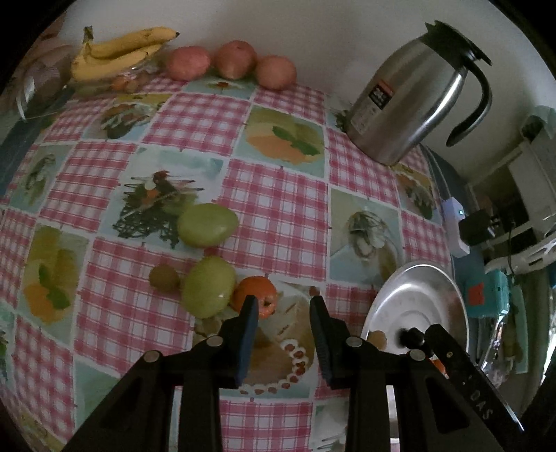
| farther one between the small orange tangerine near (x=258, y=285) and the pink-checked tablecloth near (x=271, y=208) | pink-checked tablecloth |
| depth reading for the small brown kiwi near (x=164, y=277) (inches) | 6 |
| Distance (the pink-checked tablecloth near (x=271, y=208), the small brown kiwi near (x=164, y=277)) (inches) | 5 |
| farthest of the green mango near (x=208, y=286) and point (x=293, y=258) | point (x=293, y=258) |
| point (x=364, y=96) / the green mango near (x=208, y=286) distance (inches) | 13 |
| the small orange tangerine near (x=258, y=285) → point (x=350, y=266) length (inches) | 4 |
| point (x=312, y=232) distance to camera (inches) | 9 |
